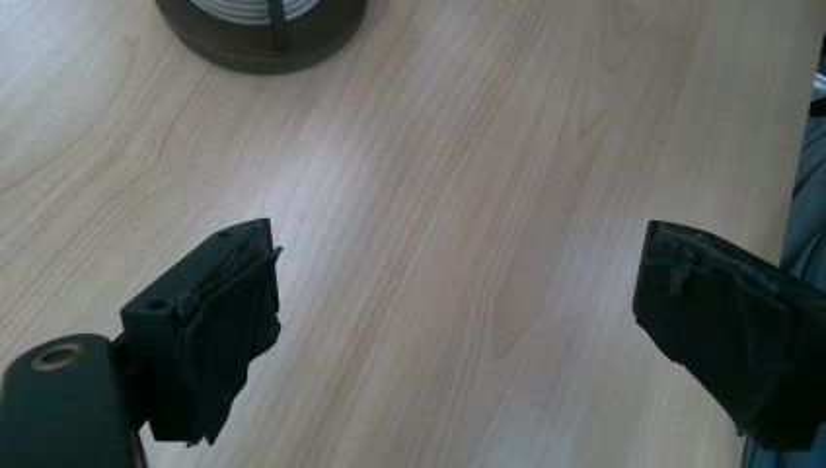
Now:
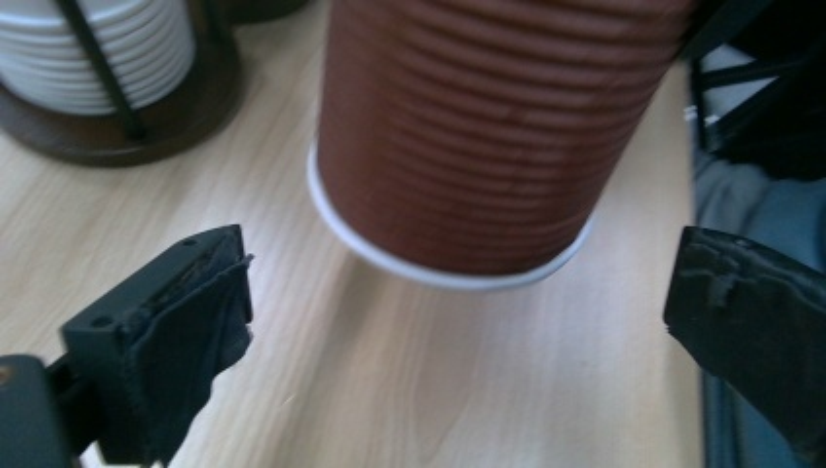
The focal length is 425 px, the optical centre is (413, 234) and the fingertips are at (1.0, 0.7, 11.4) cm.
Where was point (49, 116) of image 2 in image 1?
[215, 22]
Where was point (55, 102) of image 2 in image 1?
[221, 11]
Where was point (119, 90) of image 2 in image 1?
[279, 3]
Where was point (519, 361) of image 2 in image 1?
[591, 289]
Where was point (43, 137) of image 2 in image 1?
[209, 42]
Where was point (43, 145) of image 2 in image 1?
[209, 48]
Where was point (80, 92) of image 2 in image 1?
[243, 4]
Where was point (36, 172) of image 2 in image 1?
[201, 72]
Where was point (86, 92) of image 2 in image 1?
[248, 4]
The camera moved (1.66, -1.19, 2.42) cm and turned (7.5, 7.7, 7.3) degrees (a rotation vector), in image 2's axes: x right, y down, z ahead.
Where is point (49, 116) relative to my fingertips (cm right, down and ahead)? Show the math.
In image 1: (215, 22)
Lens distortion: small
Without the rotation = (215, 22) rotated by (-7.5, -7.7, -7.3) degrees = (130, 105)
Disparity in x = 130 − 49 = 81 px
Pixels from centre = 130 − 413 = -283 px
Depth = (focal length × move right − pixels from centre × move ahead) / disparity = (425 × 1.66 − (-283) × 2.42) / 81 = (705.5 − (-684.86)) / 81 = 1390.36 / 81 = 17.2 cm
Right of the camera ≈ -14.9 cm
Down from the camera ≈ -4.8 cm
From the fingertips = (right, down, depth) − fingertips = (-14.9, -4.8, 17.2) − (1.0, 0.7, 11.4) = (-15.9, -5.5, 5.8) cm
Between the fingers? no
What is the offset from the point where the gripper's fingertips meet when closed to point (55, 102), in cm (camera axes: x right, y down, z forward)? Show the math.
In image 1: (221, 11)
Lens distortion: small
Without the rotation = (221, 11) rotated by (-7.5, -7.7, -7.3) degrees = (136, 94)
Disparity in x = 136 − 55 = 81 px
Pixels from centre = 136 − 413 = -277 px
Depth = (focal length × move right − pixels from centre × move ahead) / disparity = (425 × 1.66 − (-277) × 2.42) / 81 = (705.5 − (-670.34)) / 81 = 1375.84 / 81 = 17.0 cm
Right of the camera ≈ -14.5 cm
Down from the camera ≈ -5.3 cm
From the fingertips = (right, down, depth) − fingertips = (-14.5, -5.3, 17.0) − (1.0, 0.7, 11.4) = (-15.5, -6.0, 5.6) cm
Between the fingers? no
